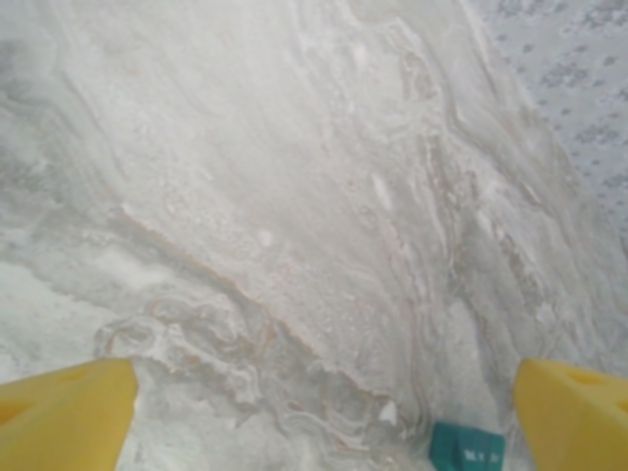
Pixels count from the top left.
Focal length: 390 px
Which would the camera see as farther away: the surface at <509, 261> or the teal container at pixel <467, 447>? the surface at <509, 261>
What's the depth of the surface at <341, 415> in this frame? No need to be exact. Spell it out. twenty-eight centimetres
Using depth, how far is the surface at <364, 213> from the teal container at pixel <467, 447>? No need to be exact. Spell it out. twenty-two centimetres
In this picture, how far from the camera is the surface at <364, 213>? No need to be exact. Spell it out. thirty centimetres
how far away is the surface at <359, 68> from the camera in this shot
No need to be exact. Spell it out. thirty-one centimetres
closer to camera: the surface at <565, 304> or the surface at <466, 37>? the surface at <466, 37>
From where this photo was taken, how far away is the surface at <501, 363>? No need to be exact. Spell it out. forty-two centimetres
